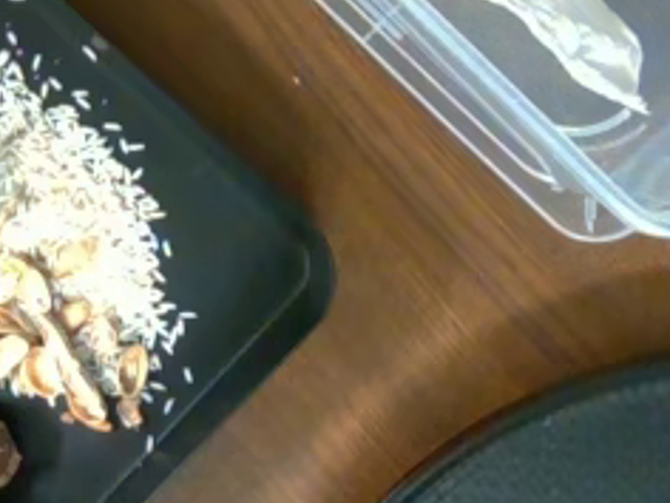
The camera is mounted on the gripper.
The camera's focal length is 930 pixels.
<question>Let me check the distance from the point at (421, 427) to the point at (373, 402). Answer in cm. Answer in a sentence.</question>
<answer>It's about 2.1 cm.</answer>
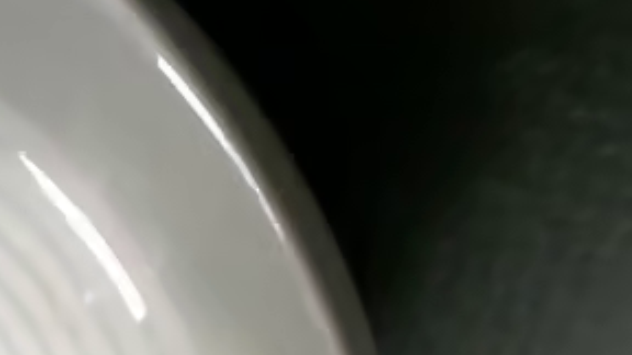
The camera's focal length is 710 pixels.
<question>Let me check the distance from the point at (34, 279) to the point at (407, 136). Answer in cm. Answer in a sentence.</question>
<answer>It's about 6.2 cm.</answer>
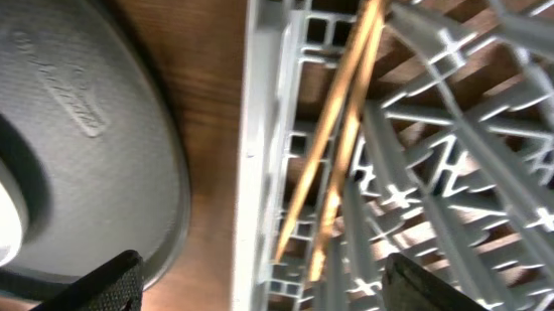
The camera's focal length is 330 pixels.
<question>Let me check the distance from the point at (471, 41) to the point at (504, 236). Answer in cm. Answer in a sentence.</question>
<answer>It's about 14.2 cm.</answer>
